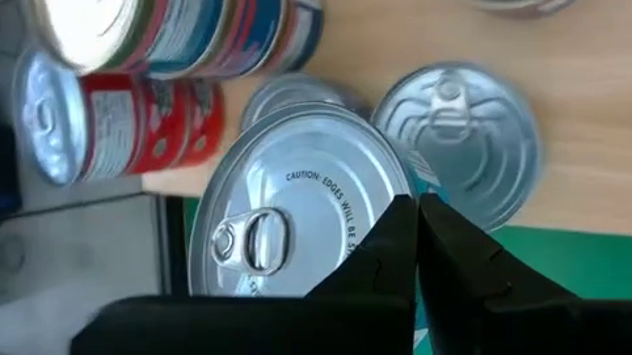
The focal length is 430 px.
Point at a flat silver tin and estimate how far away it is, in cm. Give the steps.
Position in the image: (459, 156)
Endpoints: (399, 82), (533, 187)
Size in the image = sqrt((533 - 399)^2 + (187 - 82)^2) = 170 px
Physical size: about 8.1 cm
Depth = focal length * physical size / size in the image = 430 * 8.1 / 170 = 20.5 cm
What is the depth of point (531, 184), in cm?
19.5
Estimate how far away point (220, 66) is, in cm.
21.5
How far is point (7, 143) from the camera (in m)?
2.24
